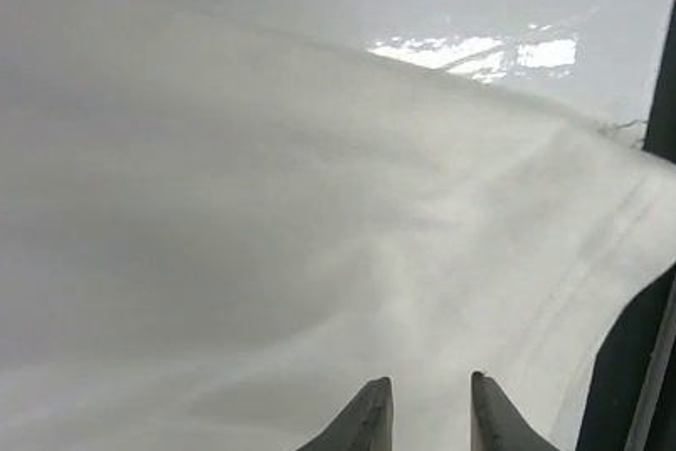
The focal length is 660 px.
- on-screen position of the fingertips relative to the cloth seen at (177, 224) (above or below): below
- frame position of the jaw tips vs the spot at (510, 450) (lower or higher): higher
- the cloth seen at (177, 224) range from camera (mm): 150
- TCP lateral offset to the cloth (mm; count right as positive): -57
